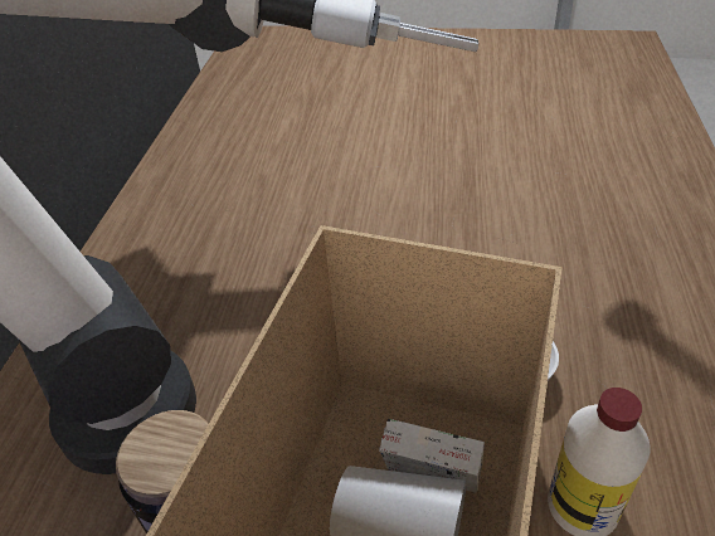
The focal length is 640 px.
I'd like the distance from the camera to the bottle at x=598, y=464. (in cm) A rough figure will do. -> 49 cm.
What depth does the camera see the cup at x=400, y=519 at, in cm? A rough figure will do. -> 51 cm.
So how far away from us is the box at x=432, y=453 in this picture, in cm? A rough figure will do. -> 53 cm.
What distance is the surface at x=606, y=322 from the camera at, in cm? A rough figure will do. -> 73 cm.
is the surface at x=550, y=55 more distant from the lens than the surface at x=39, y=5
(Y/N) -> Y.
how far behind the surface at x=127, y=495, depth-wise, is the surface at x=467, y=369, in cm? A rough figure will do. -> 11 cm.
What distance is the surface at x=475, y=106 from the camera at, in cm? A rough figure will do. -> 110 cm.
The surface at x=77, y=54 — depth, in cm? A rough figure will do. -> 101 cm.
